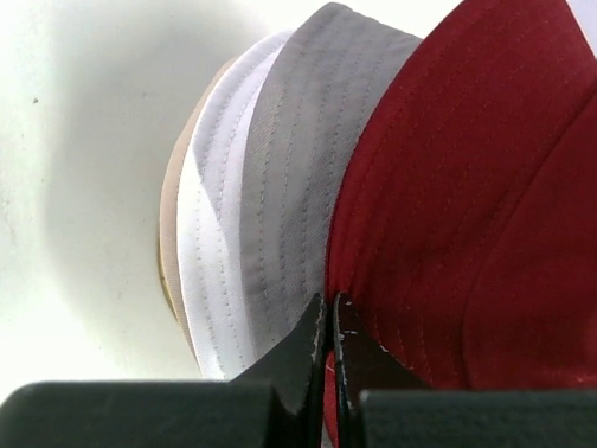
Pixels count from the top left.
<question>the camera and the point at <476, 106> less than 3.2 inches apart? Answer yes or no.</question>
<answer>No</answer>
<question>The point at <143, 270> vs the point at <582, 320>: is the first one farther from the camera? Answer yes or no.</question>
<answer>Yes</answer>
<question>Could you estimate how far the red hat near <519, 185> is from the camera? A rough figure will do.</question>
<answer>6 inches</answer>
<question>depth from camera for the grey hat near <305, 140>
A rough figure will do.</question>
<answer>6 inches</answer>
<question>What depth does the camera see the white hat near <217, 232> at? A rough figure will do.</question>
<answer>6 inches</answer>
<question>Which of the point at <494, 269> and the point at <50, 39> is the camera farther from?</question>
<answer>The point at <50, 39></answer>
